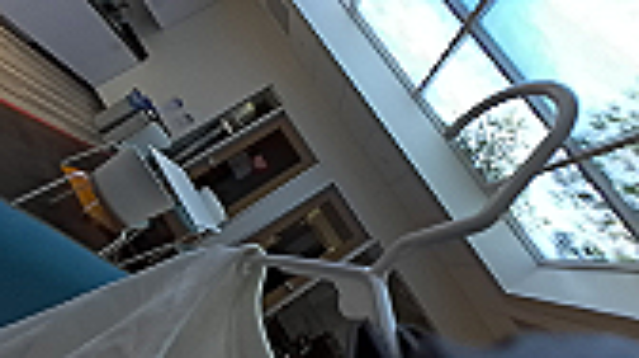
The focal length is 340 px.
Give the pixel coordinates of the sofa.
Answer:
[39,268]

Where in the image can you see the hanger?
(462,226)

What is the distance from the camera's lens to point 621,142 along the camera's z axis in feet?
7.505

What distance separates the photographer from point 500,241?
12.514 ft

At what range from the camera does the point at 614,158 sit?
244.1cm

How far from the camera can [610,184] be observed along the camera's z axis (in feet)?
8.391

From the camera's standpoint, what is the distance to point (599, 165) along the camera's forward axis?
8.474 feet

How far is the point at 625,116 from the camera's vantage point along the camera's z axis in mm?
2233

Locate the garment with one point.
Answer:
[161,306]

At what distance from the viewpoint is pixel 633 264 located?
8.844 ft
